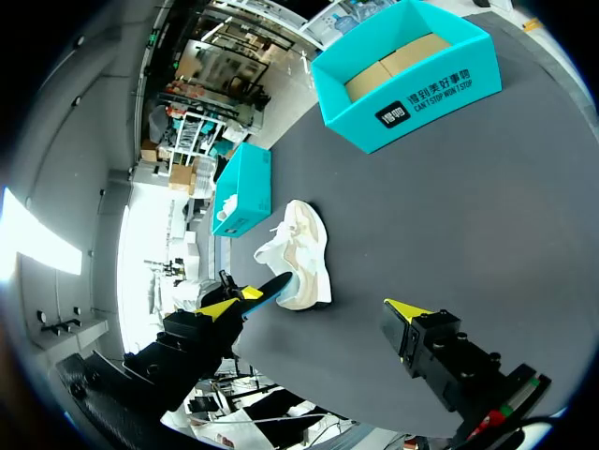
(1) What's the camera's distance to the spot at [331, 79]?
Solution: 17.4 in
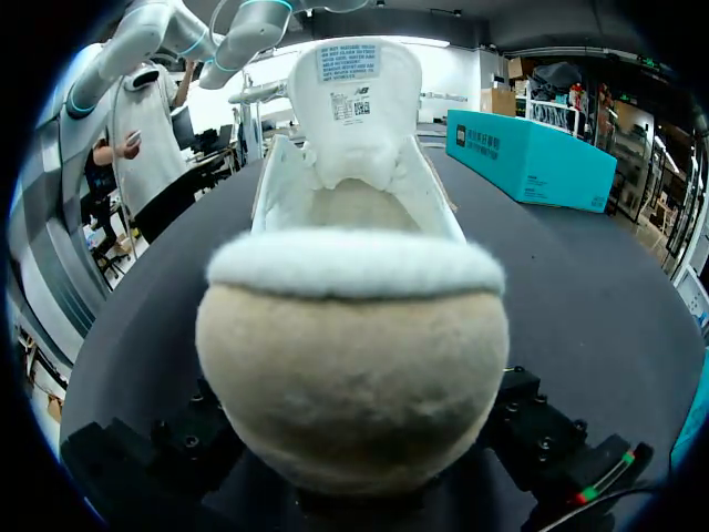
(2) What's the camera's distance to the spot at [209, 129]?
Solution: 101.5 in
